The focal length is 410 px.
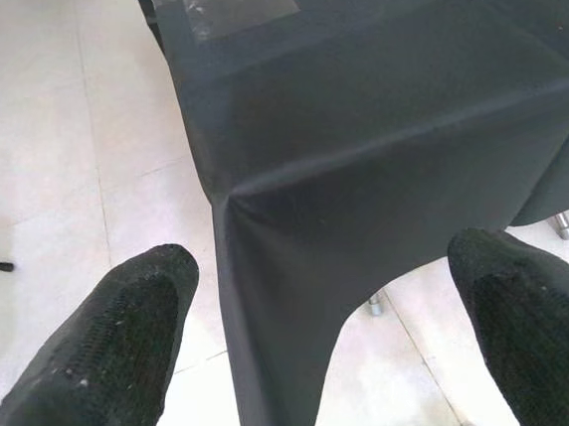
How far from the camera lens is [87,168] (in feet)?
3.420

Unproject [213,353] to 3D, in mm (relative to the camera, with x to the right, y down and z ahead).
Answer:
(-134, 266, 771)

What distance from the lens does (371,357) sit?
74.9 centimetres

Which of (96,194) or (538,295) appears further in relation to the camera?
(96,194)

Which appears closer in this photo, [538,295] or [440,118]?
[538,295]

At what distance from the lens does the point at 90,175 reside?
1027mm

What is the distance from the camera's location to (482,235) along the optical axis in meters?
0.090

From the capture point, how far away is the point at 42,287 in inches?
34.92

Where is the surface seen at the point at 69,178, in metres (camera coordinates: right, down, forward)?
(-0.544, -0.088, 1.033)

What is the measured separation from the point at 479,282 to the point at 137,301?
0.068 metres

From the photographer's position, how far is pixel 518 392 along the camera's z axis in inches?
2.85

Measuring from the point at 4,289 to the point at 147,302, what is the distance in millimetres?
1021

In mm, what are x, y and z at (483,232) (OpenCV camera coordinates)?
(46, 5, 91)

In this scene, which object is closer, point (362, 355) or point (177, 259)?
point (177, 259)

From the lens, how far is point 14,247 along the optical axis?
37.28 inches

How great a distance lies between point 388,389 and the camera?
0.719m

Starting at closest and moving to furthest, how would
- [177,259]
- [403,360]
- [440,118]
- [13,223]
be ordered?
[177,259], [440,118], [403,360], [13,223]

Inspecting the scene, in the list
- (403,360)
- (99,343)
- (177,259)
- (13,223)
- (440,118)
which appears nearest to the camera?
(99,343)

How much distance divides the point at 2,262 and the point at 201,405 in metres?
0.572

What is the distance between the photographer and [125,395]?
0.066 m

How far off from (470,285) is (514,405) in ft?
0.081

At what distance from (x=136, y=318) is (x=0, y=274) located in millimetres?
1048

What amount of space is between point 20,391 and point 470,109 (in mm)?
227
